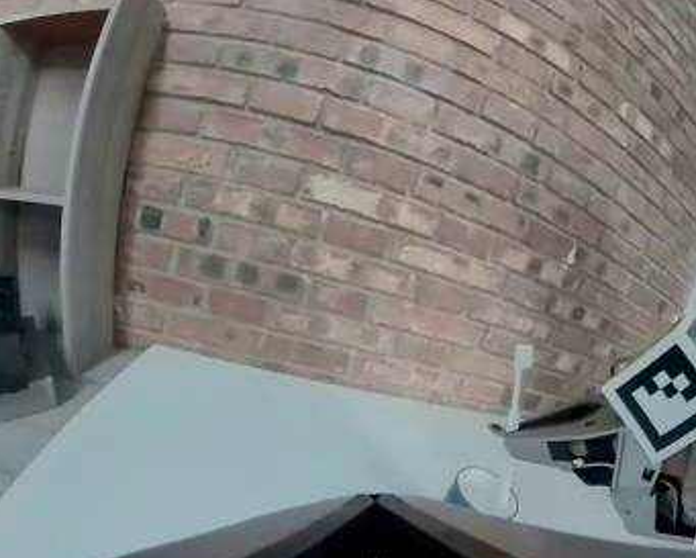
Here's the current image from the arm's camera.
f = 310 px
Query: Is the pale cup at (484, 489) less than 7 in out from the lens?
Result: No.
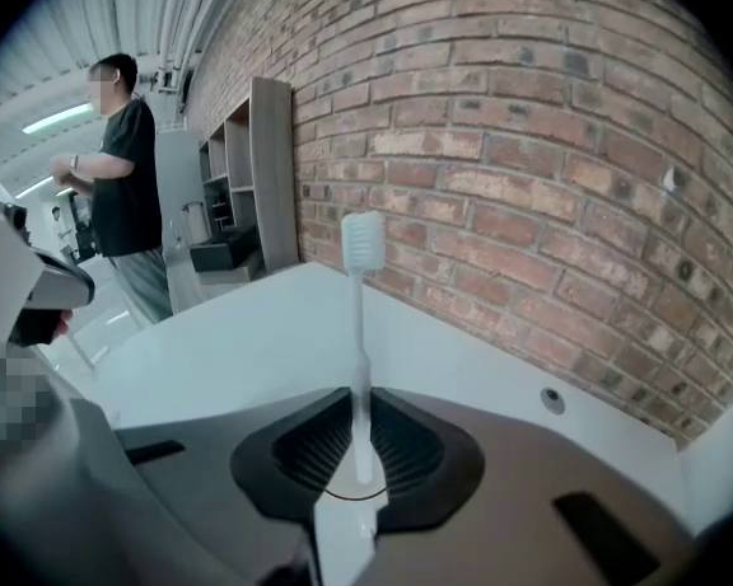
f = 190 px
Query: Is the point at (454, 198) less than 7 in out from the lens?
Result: No.
